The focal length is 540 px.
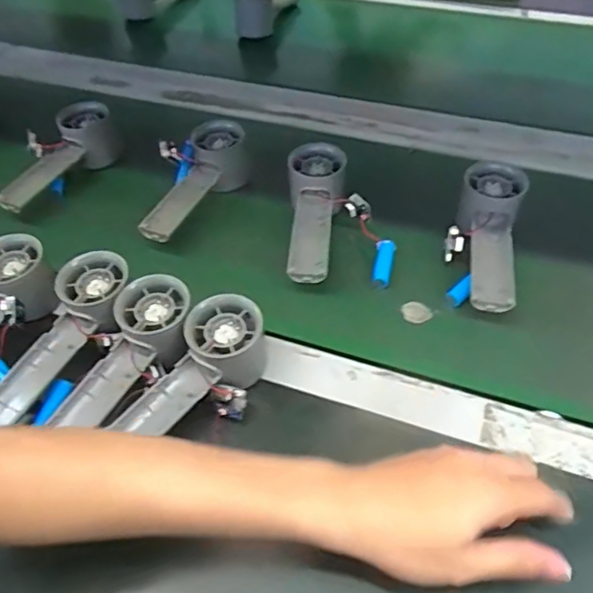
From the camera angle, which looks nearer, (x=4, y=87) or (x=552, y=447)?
(x=552, y=447)

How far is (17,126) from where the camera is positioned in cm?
62.8

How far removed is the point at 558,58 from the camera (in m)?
0.905

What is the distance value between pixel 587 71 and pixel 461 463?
2.877ft

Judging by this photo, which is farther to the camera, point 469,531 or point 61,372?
point 61,372

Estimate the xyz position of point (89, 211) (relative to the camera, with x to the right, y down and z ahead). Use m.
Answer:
(-0.224, -0.092, 0.583)

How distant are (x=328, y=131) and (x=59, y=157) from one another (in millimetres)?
305

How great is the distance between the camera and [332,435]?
0.415 metres

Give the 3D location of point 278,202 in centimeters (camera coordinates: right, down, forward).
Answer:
(-1.9, -10.0, 57.0)

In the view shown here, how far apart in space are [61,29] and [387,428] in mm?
788

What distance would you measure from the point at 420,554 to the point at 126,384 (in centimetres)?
23.8

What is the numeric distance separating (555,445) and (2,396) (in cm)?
40.7

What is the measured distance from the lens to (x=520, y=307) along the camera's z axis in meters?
0.481

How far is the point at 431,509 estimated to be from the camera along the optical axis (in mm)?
298

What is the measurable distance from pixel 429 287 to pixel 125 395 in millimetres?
272

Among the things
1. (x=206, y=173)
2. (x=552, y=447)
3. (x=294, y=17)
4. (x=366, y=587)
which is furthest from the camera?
(x=294, y=17)

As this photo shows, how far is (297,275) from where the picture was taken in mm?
471

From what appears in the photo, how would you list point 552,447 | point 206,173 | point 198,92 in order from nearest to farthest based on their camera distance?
point 552,447 < point 206,173 < point 198,92

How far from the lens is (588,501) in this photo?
1.186ft

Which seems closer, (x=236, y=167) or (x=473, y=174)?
(x=473, y=174)

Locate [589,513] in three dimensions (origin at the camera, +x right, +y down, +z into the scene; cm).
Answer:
(19.5, 14.4, 35.7)

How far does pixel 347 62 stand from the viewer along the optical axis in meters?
0.773

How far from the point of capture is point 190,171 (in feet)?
1.812
